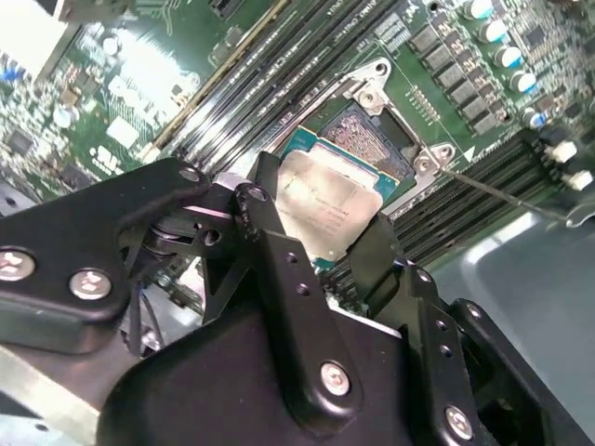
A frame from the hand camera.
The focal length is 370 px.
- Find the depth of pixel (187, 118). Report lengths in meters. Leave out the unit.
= 0.185
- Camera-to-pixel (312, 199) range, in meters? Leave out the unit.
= 0.146
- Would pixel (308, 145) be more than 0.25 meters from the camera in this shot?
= no
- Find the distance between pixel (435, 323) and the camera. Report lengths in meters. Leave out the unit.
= 0.097
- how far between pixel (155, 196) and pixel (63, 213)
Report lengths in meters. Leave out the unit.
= 0.023
